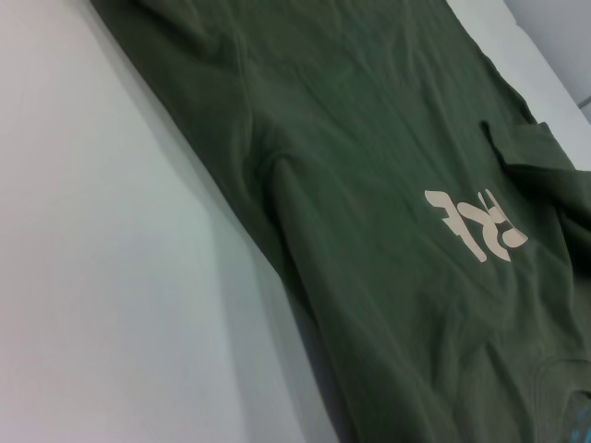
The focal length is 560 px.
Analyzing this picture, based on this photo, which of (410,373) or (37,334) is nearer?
(37,334)

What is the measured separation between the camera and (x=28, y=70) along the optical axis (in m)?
0.20

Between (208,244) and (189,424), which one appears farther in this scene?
(208,244)

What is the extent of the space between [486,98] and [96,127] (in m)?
0.42

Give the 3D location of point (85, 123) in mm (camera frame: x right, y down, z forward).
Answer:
(-73, -37, 203)

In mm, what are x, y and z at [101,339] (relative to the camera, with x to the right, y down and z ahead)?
(-55, 33, 165)

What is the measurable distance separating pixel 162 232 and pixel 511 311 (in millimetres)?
229

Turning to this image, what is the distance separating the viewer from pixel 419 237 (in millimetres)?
314

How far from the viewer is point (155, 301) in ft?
0.60

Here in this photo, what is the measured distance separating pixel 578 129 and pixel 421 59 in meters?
0.37

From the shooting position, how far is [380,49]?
1.380 feet

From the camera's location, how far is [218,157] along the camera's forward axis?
234 mm

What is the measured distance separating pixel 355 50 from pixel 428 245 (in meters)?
0.15

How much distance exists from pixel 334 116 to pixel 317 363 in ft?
0.52

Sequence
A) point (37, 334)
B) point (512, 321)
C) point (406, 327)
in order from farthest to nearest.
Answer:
point (512, 321) → point (406, 327) → point (37, 334)

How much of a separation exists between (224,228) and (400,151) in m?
0.17

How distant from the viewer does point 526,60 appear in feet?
2.42

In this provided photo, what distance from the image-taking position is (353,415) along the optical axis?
20.3cm

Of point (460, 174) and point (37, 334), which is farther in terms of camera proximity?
point (460, 174)

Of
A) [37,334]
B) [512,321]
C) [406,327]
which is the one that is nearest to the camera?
[37,334]

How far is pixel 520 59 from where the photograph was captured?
2.347ft

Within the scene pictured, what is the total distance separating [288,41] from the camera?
1.099 ft

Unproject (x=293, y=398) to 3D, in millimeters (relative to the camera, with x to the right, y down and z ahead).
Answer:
(1, 62, 200)
